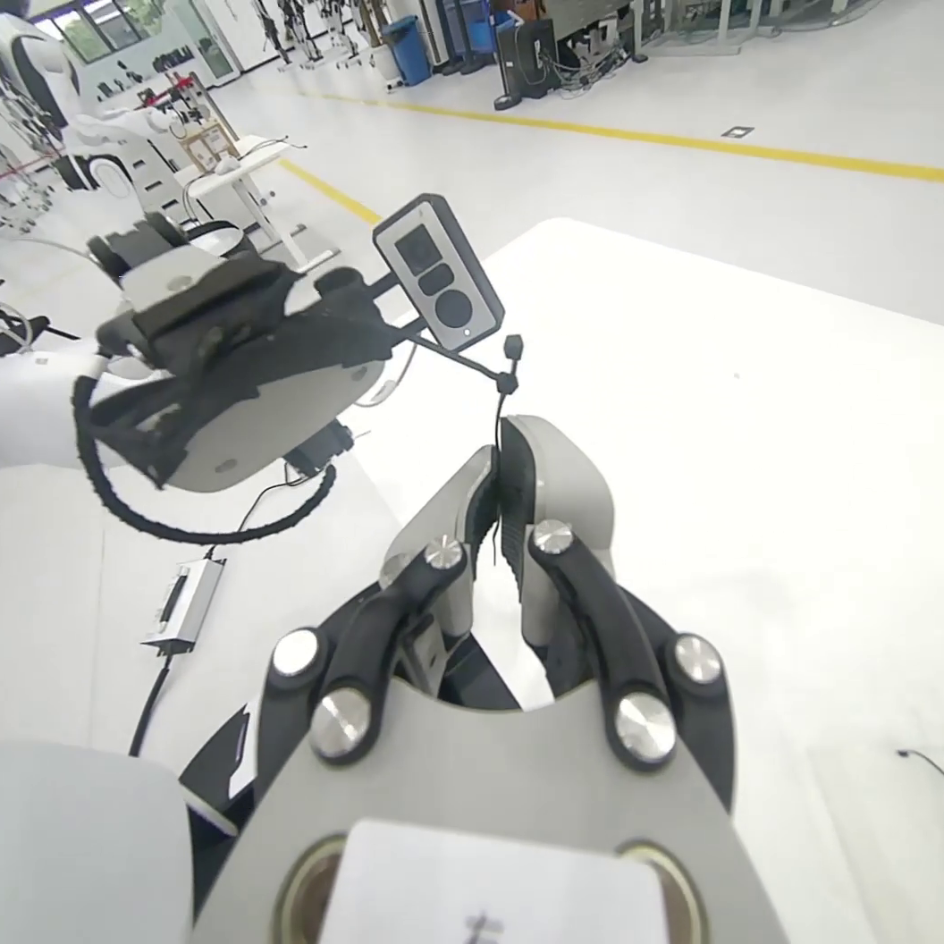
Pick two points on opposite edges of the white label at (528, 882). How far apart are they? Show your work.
Real span ≈ 3.5 cm
Edges: (336, 882), (657, 882)
Span in pixels = 657 - 336 = 321 px
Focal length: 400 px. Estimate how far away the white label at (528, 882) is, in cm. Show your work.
Depth = focal length * real span / span in pixels = 400 * 3.5 / 321 = 4.4 cm
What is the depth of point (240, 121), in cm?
466.3
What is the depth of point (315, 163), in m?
3.788
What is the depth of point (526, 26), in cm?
303.5
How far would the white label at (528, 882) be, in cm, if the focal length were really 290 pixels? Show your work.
Depth = focal length * real span / span in pixels = 290 * 3.5 / 321 = 3.2 cm
